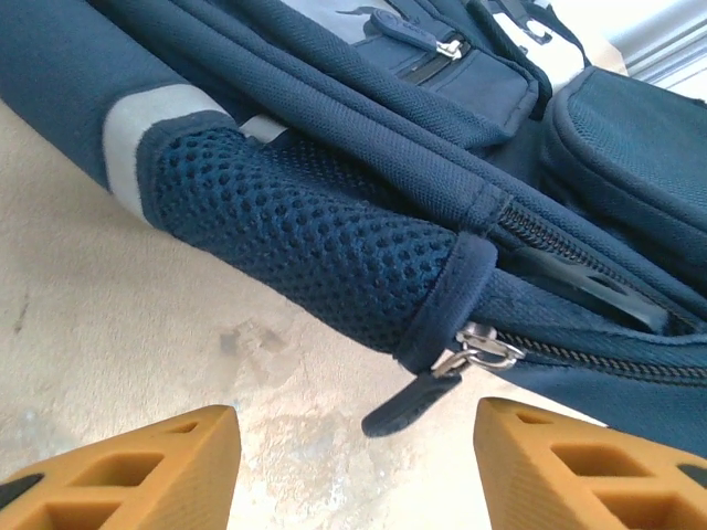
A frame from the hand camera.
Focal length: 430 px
Query: Depth order question: does the surface at (46, 192) come after the surface at (268, 381) going away from the camera?
Result: no
Query: If you stretched a string from the surface at (268, 381) straight to the surface at (87, 297), how long would it be?
Result: 7.8 cm
Query: How much depth separates the surface at (94, 455) from the surface at (87, 297)?
Result: 8.5 cm
Query: Does the surface at (333, 485) fall at a range of less than 10 cm from the camera?
Result: no
Query: distance from camera to the surface at (242, 360)?
Result: 18.2 cm
Query: Compute the depth of the surface at (262, 306) in camera coordinates.
Result: 19.5 cm
Query: How far from the surface at (94, 455) is the surface at (262, 306)?
Result: 12.5 cm
Query: What's the straight distance from the surface at (46, 192) over to the surface at (242, 360)?
Result: 9.7 cm
